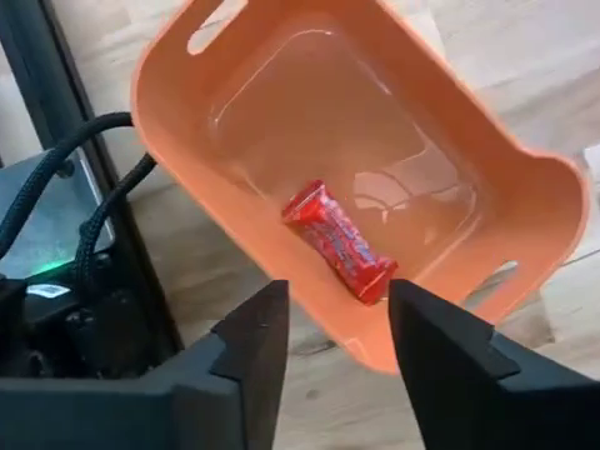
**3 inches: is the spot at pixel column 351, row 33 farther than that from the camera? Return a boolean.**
true

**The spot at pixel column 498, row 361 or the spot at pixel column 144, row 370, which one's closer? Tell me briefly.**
Closer: the spot at pixel column 498, row 361

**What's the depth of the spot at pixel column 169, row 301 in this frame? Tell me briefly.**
Somewhere near 8.3 inches.

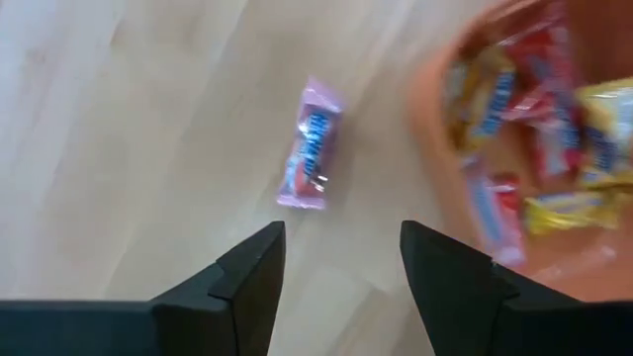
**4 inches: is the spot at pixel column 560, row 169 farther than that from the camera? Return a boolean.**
true

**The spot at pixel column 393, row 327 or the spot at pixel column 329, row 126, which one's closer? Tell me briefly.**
Closer: the spot at pixel column 329, row 126

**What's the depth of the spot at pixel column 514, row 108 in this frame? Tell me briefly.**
Somewhere near 5.6 inches.

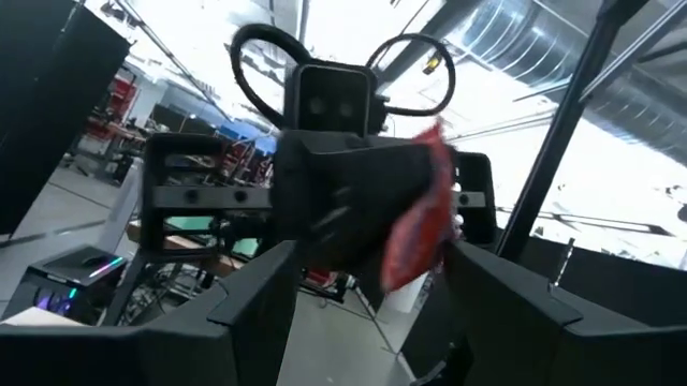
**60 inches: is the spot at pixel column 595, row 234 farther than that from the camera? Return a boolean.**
true

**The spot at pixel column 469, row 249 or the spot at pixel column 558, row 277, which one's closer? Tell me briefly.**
Closer: the spot at pixel column 469, row 249

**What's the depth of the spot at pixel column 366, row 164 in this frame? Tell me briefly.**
Somewhere near 4.6 inches.

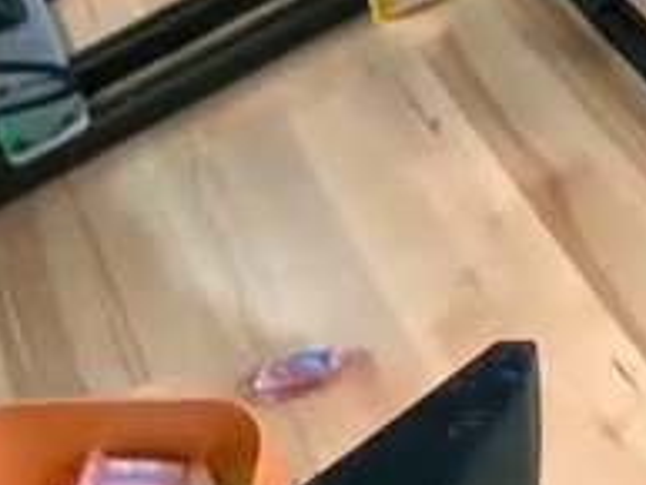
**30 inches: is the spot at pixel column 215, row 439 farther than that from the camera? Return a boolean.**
false

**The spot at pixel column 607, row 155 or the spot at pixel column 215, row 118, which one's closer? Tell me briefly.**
Closer: the spot at pixel column 607, row 155

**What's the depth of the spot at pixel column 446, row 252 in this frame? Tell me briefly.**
Somewhere near 22.6 inches.

